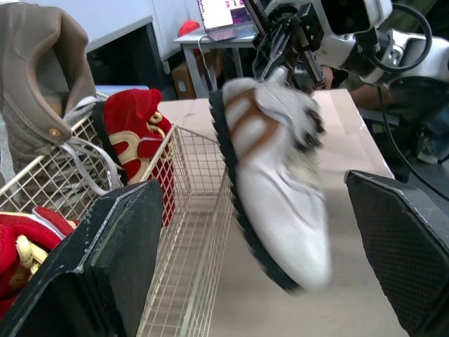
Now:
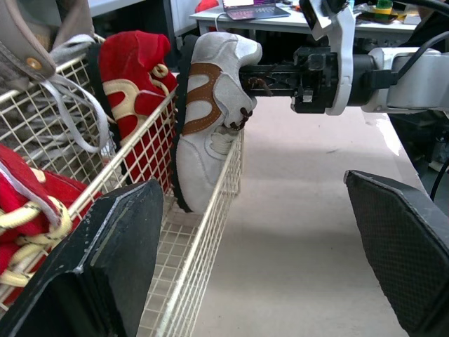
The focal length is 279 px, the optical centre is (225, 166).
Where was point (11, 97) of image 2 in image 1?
[39, 162]
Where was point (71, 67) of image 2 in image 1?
[81, 125]
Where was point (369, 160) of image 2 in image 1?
[350, 168]
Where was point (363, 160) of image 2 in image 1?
[344, 169]
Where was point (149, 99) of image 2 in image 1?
[149, 144]
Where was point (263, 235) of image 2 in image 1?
hidden
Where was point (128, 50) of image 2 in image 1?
[127, 107]
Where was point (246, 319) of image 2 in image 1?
[252, 325]
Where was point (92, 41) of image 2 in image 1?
[96, 101]
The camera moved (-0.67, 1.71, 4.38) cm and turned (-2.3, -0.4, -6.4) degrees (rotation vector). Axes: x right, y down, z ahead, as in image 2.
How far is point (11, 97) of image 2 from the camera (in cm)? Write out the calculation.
Same point in image 1: (39, 162)
Lens distortion: small
Corrected for the turn = (39, 162) rotated by (2.3, 0.4, 6.4) degrees = (43, 130)
Shift in y = 130 − 97 = 33 px
Pixels from centre = 130 − 166 = -36 px
Depth = (focal length × move down − pixels from centre × move ahead) / shift = (279 × 1.71 − (-36) × 4.38) / 33 = (477.09 − (-157.68)) / 33 = 634.77 / 33 = 19.2 cm
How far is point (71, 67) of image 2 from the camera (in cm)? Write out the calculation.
Same point in image 1: (81, 125)
Lens distortion: small
Corrected for the turn = (81, 125) rotated by (2.3, 0.4, 6.4) degrees = (88, 98)
Shift in y = 98 − 67 = 31 px
Pixels from centre = 98 − 166 = -68 px
Depth = (focal length × move down − pixels from centre × move ahead) / shift = (279 × 1.71 − (-68) × 4.38) / 31 = (477.09 − (-297.84)) / 31 = 774.93 / 31 = 25.0 cm
